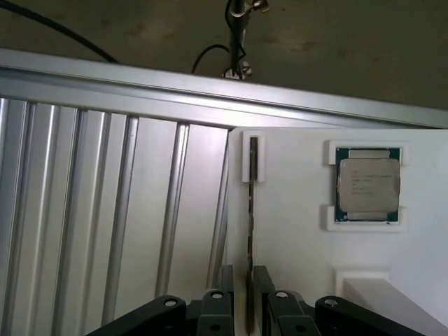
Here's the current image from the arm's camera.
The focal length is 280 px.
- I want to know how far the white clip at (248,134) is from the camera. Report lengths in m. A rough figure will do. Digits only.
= 0.18
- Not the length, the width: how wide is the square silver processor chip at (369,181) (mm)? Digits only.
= 41
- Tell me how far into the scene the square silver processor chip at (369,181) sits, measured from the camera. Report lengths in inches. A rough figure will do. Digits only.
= 7
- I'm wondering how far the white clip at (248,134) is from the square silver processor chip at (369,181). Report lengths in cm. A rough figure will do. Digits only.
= 9
